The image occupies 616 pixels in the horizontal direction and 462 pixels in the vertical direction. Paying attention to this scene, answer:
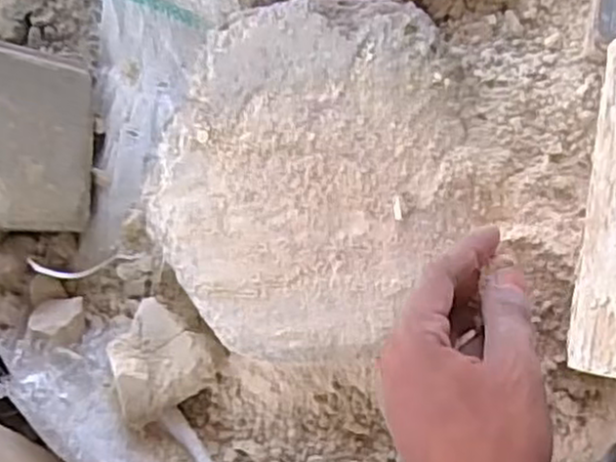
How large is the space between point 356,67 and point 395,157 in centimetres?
5.1

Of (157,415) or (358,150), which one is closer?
(358,150)

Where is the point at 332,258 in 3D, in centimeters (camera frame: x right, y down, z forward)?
(1.3, 1.5, 39.3)

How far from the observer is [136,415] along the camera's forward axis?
1.423 feet

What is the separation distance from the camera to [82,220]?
45.6 cm

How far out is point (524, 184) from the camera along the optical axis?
37.8 centimetres

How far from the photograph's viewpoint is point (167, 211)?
41.1 cm

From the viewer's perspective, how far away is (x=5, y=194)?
41.9 centimetres

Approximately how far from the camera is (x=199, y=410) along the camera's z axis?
455 mm

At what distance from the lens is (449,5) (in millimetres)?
421

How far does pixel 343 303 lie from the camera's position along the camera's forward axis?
1.290 feet

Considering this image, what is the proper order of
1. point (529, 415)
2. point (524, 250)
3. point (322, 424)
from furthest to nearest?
point (322, 424)
point (524, 250)
point (529, 415)

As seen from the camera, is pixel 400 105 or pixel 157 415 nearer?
pixel 400 105

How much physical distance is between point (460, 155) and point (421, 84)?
1.65 inches

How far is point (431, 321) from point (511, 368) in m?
0.039

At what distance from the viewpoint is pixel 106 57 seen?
47.2 cm

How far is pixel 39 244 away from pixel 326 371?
0.691ft

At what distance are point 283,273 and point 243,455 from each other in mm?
127

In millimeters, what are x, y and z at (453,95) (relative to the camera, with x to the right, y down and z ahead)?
(76, -71, 382)

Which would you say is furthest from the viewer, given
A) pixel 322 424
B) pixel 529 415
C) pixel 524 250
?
pixel 322 424

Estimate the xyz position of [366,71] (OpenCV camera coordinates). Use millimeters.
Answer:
(30, -82, 381)

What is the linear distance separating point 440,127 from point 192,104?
5.33 inches

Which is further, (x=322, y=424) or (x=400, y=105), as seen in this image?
(x=322, y=424)
